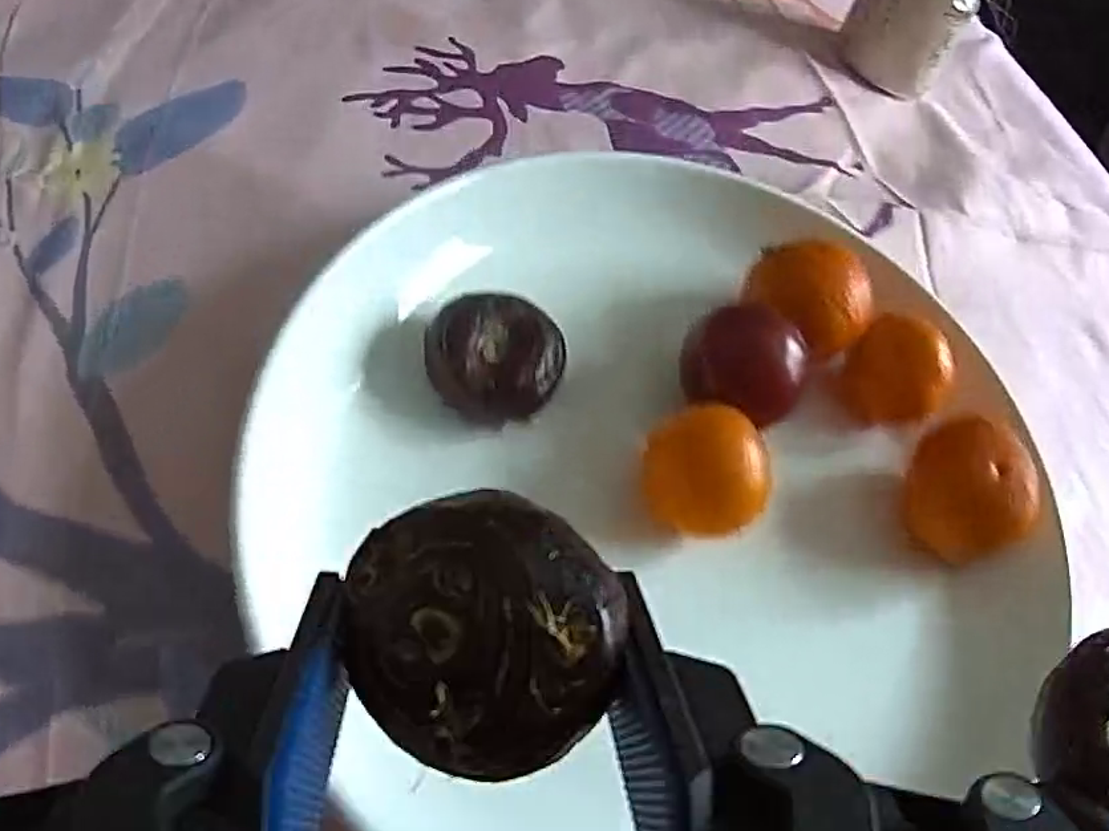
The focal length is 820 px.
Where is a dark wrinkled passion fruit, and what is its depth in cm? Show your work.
Location: (497, 353)
Edges: (432, 320), (552, 392)
Size in the image = sqrt((552 - 432)^2 + (392 - 320)^2) = 140 px
Physical size: about 4.0 cm
Distance = focal length * physical size / size in the image = 820 * 4.0 / 140 = 23.4 cm
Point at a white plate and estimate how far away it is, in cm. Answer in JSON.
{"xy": [895, 659], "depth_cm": 21.3}
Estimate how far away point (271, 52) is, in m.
0.330
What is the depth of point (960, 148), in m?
0.372
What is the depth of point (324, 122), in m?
0.305
